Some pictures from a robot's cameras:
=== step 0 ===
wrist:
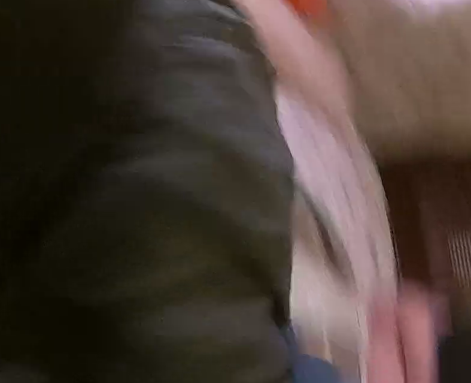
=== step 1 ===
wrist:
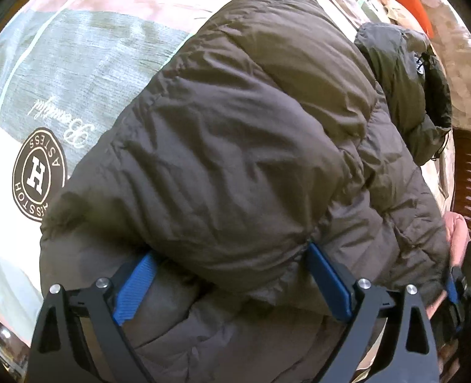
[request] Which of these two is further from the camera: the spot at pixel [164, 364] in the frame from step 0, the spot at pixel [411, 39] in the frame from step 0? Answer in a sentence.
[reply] Of the spot at pixel [164, 364] in the frame from step 0 and the spot at pixel [411, 39] in the frame from step 0, the one with the larger depth is the spot at pixel [411, 39] in the frame from step 0.
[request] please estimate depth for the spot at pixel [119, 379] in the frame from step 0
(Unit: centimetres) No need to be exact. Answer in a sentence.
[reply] Seen from the camera, the spot at pixel [119, 379] in the frame from step 0 lies at a depth of 7 cm.
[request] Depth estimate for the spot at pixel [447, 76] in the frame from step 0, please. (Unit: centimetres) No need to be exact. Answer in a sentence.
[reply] The distance from the camera to the spot at pixel [447, 76] in the frame from step 0 is 143 cm.
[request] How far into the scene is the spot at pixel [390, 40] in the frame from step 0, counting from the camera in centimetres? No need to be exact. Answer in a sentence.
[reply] The spot at pixel [390, 40] in the frame from step 0 has a depth from the camera of 135 cm.
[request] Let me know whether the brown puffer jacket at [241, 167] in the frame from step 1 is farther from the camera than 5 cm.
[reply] Yes.
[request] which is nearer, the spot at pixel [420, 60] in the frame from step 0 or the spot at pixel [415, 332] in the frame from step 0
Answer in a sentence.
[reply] Between the spot at pixel [420, 60] in the frame from step 0 and the spot at pixel [415, 332] in the frame from step 0, the one more in the foreground is the spot at pixel [415, 332] in the frame from step 0.
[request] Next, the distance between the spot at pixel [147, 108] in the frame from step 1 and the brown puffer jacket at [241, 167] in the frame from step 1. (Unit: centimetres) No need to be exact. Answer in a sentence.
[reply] The distance of the spot at pixel [147, 108] in the frame from step 1 from the brown puffer jacket at [241, 167] in the frame from step 1 is about 6 cm.
